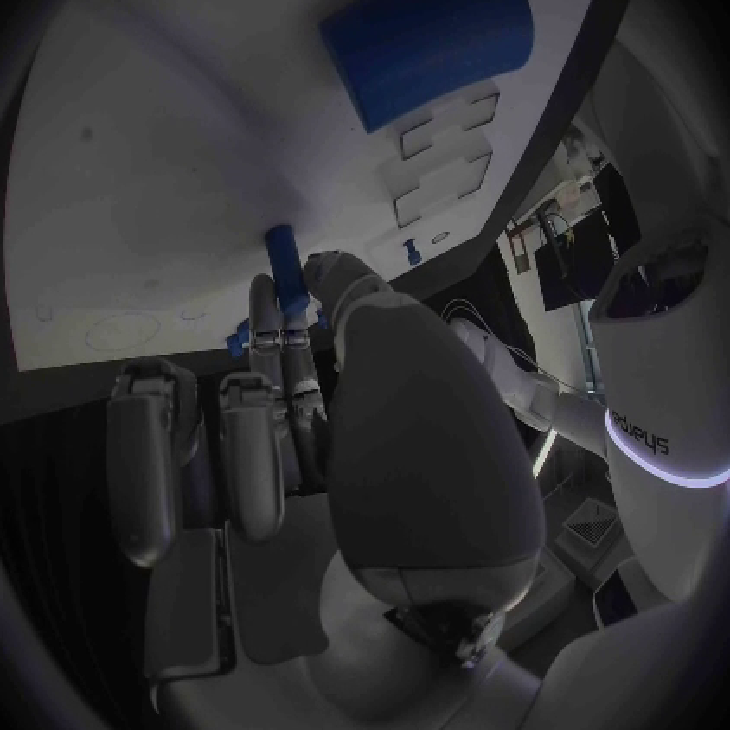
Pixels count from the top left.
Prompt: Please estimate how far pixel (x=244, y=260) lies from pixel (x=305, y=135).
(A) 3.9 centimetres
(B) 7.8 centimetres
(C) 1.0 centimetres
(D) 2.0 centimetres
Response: (B) 7.8 centimetres

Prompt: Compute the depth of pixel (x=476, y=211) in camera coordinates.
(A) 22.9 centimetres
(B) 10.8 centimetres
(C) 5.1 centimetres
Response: (A) 22.9 centimetres

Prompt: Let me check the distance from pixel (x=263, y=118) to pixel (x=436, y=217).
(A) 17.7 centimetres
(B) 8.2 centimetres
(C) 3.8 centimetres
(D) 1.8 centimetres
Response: (A) 17.7 centimetres

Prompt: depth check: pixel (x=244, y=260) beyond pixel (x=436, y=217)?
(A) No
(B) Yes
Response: (A) No

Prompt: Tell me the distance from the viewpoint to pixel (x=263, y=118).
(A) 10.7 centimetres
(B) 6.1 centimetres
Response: (B) 6.1 centimetres

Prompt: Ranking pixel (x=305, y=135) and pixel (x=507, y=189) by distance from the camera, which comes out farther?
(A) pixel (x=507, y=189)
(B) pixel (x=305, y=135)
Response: (A) pixel (x=507, y=189)

